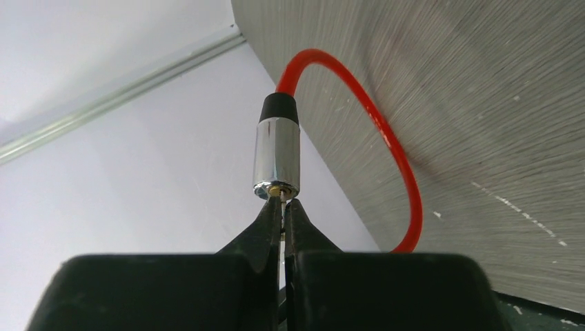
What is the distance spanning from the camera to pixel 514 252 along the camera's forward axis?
0.890ft

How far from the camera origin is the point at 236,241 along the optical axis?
3.62 inches

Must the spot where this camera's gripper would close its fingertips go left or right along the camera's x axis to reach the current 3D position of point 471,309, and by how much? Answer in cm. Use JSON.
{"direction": "right", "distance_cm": 2.2}

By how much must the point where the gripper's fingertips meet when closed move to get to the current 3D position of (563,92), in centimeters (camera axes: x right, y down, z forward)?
(15.7, -6.1, 1.7)

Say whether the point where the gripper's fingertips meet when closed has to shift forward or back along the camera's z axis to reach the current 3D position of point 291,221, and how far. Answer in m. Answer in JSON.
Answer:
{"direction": "back", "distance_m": 0.041}

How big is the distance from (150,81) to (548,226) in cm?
83.5

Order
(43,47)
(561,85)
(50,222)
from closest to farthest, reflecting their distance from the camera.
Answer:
(561,85) < (43,47) < (50,222)

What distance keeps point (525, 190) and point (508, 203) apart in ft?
0.09

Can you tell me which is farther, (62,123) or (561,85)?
(62,123)

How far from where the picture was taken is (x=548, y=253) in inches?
9.24

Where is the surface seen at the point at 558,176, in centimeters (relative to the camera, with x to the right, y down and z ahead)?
(17.8, 0.5, 19.4)

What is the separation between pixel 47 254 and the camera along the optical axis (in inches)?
27.48

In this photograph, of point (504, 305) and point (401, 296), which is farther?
point (504, 305)

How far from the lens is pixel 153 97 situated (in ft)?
2.60

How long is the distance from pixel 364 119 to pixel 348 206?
377 mm

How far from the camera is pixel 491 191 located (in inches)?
10.10

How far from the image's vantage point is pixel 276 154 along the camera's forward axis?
14.9 cm

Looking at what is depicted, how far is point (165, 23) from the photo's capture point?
67.9 cm

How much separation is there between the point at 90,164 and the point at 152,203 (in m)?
0.19

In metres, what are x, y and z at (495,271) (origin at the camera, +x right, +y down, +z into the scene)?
(0.218, 0.108, 0.311)

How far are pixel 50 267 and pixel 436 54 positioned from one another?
0.88 m

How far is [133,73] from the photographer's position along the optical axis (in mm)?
766

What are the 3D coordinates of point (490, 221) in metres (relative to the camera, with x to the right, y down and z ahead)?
(0.189, 0.049, 0.277)

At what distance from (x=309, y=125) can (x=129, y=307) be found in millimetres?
629

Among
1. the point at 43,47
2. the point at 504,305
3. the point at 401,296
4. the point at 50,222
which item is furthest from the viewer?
the point at 50,222

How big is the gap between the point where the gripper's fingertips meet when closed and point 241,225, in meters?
0.61

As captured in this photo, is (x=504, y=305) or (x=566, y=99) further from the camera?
(x=504, y=305)
